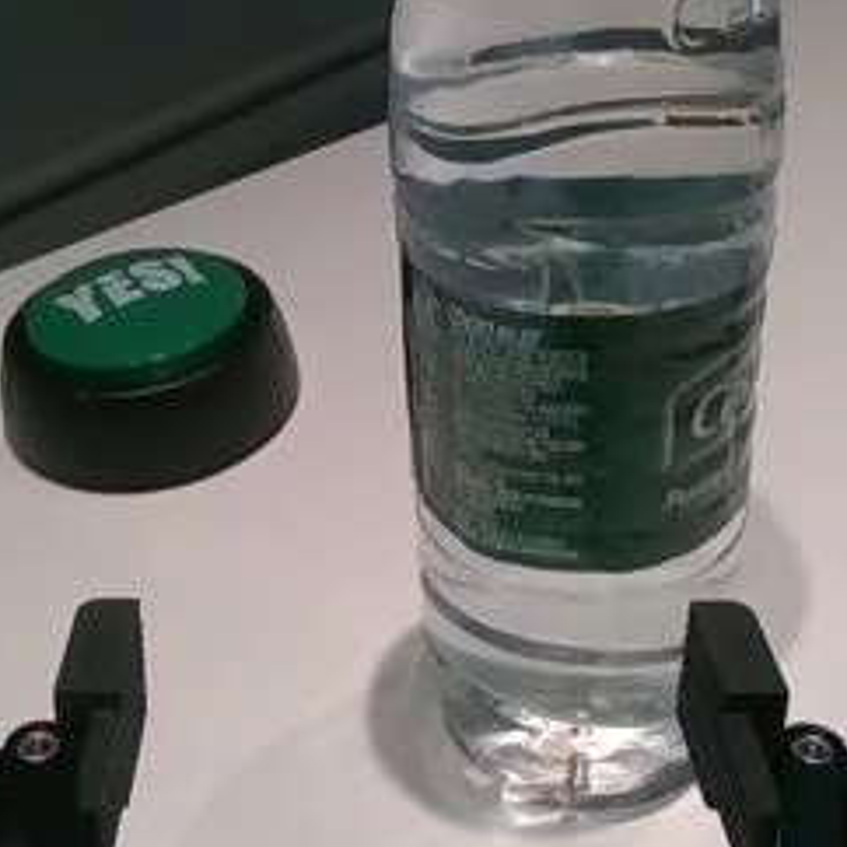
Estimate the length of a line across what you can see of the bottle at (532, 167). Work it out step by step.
Actual span ≈ 5.8 cm
Opposite edges: (397, 167), (775, 167)
Span in the image = 775 − 397 = 378 px
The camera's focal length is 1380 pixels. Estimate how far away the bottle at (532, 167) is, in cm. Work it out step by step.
Depth = focal length × actual span / span in the image = 1380 × 5.8 / 378 = 21.2 cm
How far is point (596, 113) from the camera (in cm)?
19.9
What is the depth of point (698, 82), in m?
0.198
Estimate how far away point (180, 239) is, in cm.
48.2
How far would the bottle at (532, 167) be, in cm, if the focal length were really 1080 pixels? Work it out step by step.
Depth = focal length × actual span / span in the image = 1080 × 5.8 / 378 = 16.6 cm
